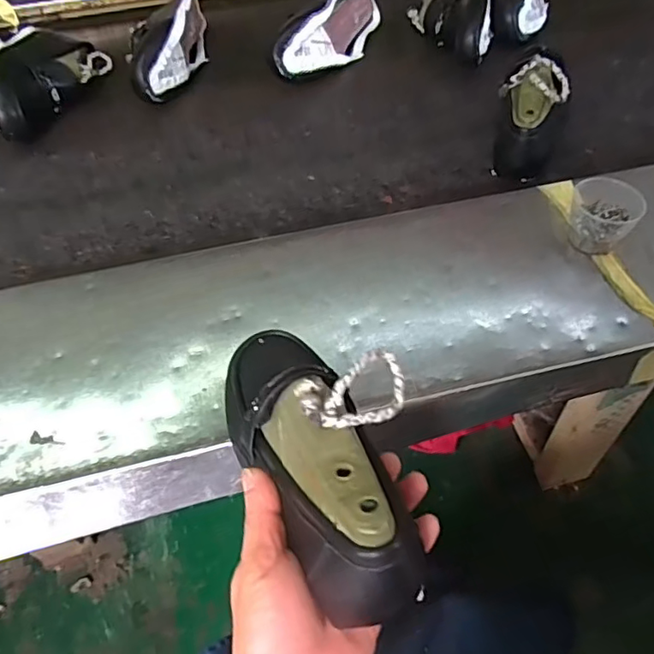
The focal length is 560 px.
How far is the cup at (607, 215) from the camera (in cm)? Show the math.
Edge pixels: (606, 176), (606, 254)
Actual size ≈ 7.2 cm
Size in the image = 254 − 176 = 78 px
Distance = focal length × actual size / size in the image = 560 × 7.2 / 78 = 51.7 cm
